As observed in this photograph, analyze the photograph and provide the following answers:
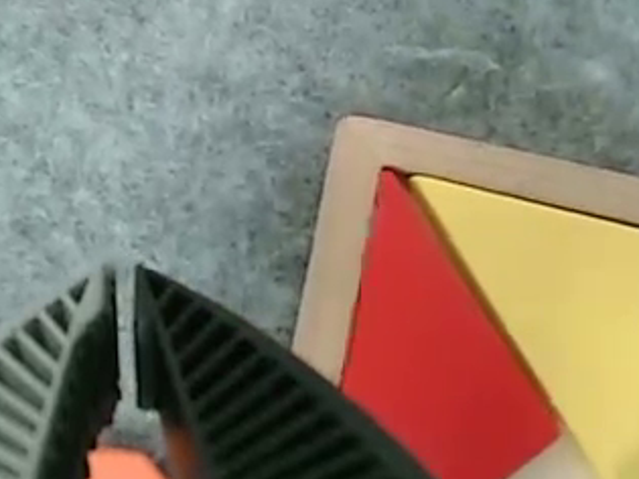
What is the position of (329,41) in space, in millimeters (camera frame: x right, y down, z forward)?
(2, -46, 210)

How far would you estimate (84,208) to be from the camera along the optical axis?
0.197 metres

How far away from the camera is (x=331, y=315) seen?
200 mm

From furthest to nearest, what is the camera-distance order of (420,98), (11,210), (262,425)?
(420,98)
(11,210)
(262,425)

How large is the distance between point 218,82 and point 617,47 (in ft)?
0.315

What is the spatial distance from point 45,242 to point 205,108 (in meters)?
0.046

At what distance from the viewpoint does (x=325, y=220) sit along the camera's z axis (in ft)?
0.667

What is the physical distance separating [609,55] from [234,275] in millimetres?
104

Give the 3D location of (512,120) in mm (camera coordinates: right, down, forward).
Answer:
(45, -28, 219)

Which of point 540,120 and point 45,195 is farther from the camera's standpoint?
point 540,120

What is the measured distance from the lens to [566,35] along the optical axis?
0.731 feet

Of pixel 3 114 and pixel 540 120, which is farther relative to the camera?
pixel 540 120

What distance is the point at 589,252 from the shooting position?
0.717 ft

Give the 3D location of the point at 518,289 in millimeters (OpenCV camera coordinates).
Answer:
(44, 11, 215)

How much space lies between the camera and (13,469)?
8.7 centimetres

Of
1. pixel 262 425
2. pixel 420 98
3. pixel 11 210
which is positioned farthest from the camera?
pixel 420 98

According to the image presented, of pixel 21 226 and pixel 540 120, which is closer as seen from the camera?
pixel 21 226

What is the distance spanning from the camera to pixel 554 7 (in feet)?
0.731

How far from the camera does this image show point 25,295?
0.194 m

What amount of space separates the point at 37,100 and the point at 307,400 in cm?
12.3

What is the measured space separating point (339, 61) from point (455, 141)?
32 mm

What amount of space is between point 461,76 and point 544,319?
2.30 inches

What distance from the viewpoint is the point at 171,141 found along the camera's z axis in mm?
202
